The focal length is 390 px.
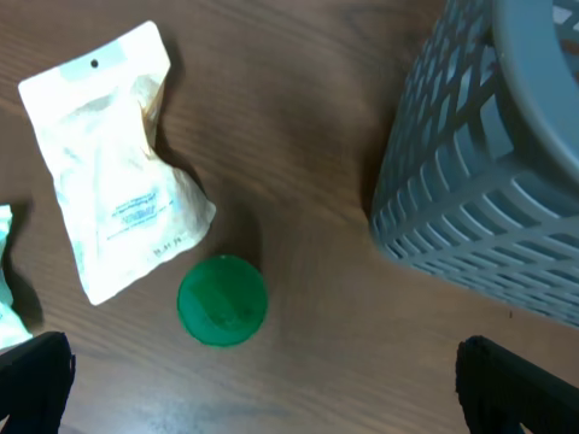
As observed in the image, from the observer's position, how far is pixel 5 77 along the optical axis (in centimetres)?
37.7

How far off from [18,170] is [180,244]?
175mm

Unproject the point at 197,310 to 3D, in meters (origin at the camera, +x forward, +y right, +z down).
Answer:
(0.272, -0.065, 0.066)

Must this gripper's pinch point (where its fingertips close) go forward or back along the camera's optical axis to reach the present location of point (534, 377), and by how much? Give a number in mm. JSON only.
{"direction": "back", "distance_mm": 22}

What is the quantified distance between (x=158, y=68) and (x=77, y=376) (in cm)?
28.3

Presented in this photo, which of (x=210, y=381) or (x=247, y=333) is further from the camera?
(x=210, y=381)

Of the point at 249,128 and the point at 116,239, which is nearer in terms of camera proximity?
the point at 116,239

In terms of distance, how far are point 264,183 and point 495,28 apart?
0.925ft

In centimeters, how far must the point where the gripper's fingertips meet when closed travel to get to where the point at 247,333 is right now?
18.7

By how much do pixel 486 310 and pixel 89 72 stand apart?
18.00 inches

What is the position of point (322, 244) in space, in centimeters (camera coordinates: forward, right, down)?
(38.9, 3.2, 2.7)

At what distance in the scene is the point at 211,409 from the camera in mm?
331

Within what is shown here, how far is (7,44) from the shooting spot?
38.7 centimetres

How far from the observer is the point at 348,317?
0.373m

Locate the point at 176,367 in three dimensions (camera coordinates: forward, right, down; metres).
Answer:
(0.334, -0.098, 0.131)

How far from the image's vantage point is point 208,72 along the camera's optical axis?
42.0 centimetres

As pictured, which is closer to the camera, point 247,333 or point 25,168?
point 247,333

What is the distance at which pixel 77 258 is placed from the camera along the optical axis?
340 mm

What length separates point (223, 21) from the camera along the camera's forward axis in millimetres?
442

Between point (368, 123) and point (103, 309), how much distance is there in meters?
0.327

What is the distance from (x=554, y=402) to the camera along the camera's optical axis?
0.067 metres

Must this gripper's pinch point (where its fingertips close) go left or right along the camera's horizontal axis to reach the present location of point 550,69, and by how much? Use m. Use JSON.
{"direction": "right", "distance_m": 0.086}

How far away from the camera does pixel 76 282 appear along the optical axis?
338 mm

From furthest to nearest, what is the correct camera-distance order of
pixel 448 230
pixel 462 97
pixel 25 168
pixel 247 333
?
pixel 25 168, pixel 247 333, pixel 448 230, pixel 462 97

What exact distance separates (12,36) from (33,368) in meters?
0.452

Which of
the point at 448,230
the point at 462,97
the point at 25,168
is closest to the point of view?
the point at 462,97

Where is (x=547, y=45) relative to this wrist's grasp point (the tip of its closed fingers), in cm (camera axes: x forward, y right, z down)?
(3.1, 8.7, -8.7)
